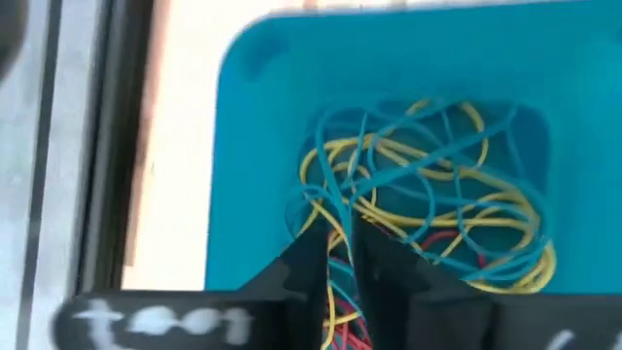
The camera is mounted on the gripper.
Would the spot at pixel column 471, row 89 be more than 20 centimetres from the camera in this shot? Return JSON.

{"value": false}

